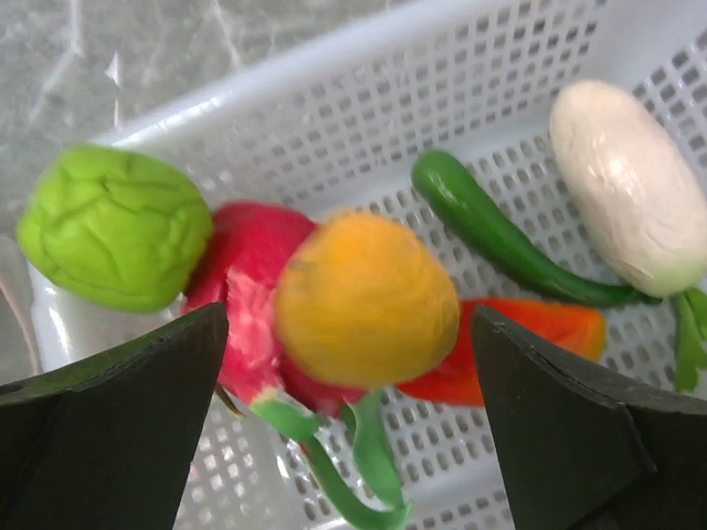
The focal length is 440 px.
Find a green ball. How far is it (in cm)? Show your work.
Position in the image: (116, 225)
Opposite edges: (81, 296), (151, 157)
Apparent size = sqrt((151 - 81)^2 + (296 - 157)^2) = 156 px
Real size: about 6.1 cm
Distance from the camera = focal length * real size / apparent size = 440 * 6.1 / 156 = 17.2 cm
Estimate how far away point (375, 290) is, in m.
0.156
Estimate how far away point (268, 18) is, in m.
0.314
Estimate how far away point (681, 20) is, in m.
0.208
